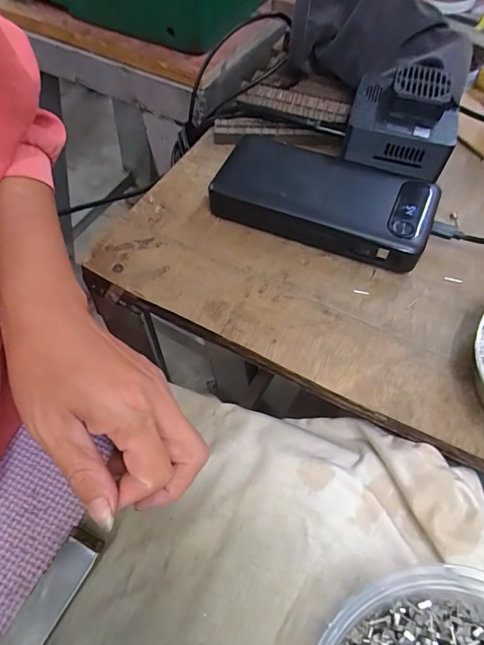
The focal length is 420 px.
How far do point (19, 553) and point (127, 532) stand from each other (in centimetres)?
6.0

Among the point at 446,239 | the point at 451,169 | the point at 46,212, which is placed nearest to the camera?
the point at 46,212

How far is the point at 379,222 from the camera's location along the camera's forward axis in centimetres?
28.4

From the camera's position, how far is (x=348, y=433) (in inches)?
11.24

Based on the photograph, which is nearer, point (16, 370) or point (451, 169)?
point (16, 370)

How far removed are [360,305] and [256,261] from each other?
0.078 m

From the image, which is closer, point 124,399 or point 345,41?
point 124,399

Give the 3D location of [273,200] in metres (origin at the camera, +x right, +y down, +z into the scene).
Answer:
(0.022, -0.084, 0.298)

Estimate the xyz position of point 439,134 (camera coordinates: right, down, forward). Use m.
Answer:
(0.139, -0.131, 0.307)

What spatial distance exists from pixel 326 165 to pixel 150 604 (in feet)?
1.000

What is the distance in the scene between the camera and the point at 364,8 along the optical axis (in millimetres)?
345

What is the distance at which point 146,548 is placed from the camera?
0.219 m

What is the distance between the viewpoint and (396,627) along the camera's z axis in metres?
0.175

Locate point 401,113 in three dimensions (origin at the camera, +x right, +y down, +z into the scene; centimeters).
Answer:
(11.4, -14.9, 31.3)

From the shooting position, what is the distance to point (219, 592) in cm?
20.8

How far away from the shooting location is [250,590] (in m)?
0.209

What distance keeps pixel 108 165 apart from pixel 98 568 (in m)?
1.550

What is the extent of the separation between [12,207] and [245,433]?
0.193m

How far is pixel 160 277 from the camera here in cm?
29.2

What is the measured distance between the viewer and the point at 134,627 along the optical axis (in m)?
0.199

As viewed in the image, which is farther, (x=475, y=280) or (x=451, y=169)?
(x=451, y=169)

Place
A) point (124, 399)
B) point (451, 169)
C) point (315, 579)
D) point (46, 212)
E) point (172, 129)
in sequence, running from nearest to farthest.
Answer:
point (124, 399) < point (315, 579) < point (46, 212) < point (451, 169) < point (172, 129)

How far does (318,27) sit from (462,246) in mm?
221
